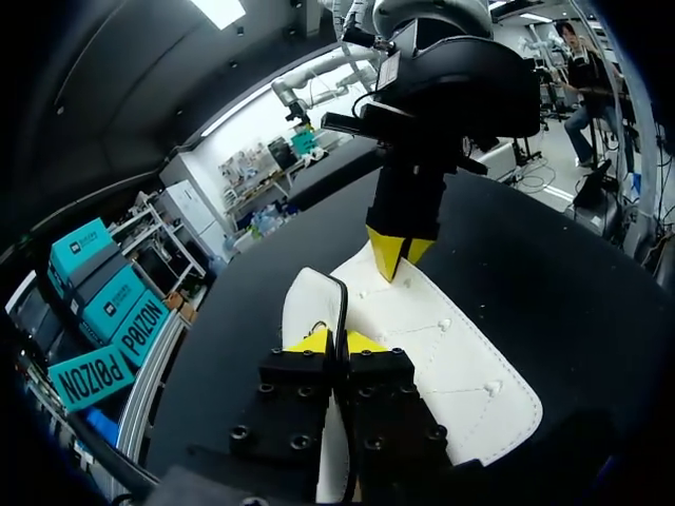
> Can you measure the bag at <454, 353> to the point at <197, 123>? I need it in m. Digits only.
5.3
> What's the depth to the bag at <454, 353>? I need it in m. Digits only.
0.1
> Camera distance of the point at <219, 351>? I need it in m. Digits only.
0.3
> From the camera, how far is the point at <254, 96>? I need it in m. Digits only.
3.6
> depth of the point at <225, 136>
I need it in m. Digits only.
4.1
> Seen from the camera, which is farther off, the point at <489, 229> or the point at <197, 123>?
point at <197, 123>
